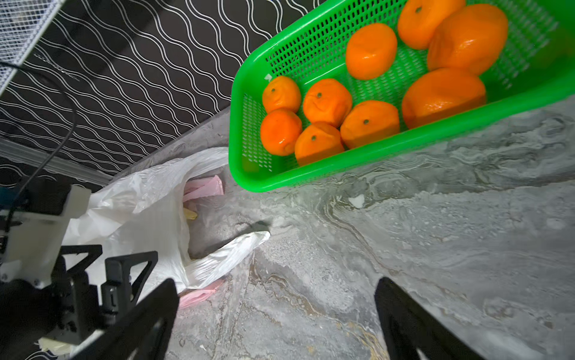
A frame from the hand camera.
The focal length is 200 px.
Along the gripper's pointing direction, would the orange at <470, 36> lie beyond a 0.08 m advance? Answer yes or no.

yes

What lateral offset separates the orange at <470, 36> from the gripper's fingertips? Measure in m. Positive means right.

0.21

Am I supposed to move up or down in my camera frame to point at the orange at <470, 36>?

up

